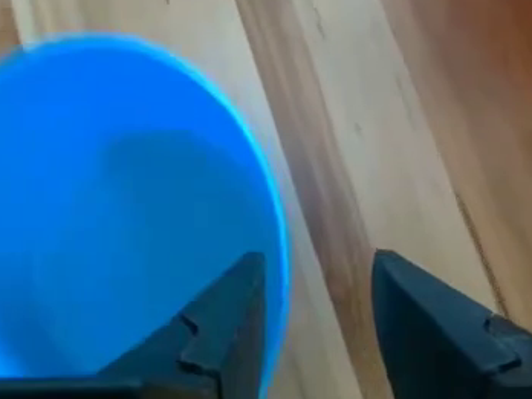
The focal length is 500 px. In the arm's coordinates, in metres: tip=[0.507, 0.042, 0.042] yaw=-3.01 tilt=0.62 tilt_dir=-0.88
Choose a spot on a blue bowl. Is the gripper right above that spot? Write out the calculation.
Blue bowl: at (69, 216)
Going straight down, the gripper lands at: (359, 270)
Error right in the image ≈ -0.098 m
Error up in the image ≈ 0.018 m
Image right, in the arm's axes = (cos(yaw), sin(yaw)) = (cos(-3.01), sin(-3.01)) = (-0.991, -0.131)
Image up, in the arm's axes = (-sin(yaw), cos(yaw)) = (0.131, -0.991)
Move = error right × image right + error up × image up = -0.098 × (-0.991, -0.131) + 0.018 × (0.131, -0.991) = (0.099, -0.005) m
New position = tip + move = (0.507, 0.042) + (0.099, -0.005) = (0.606, 0.037) m
Distance to move = √(0.099² + (-0.005)²) = 0.099 m
Lined up (within 0.02 m)? 0.099 ≥ 0.02, so no
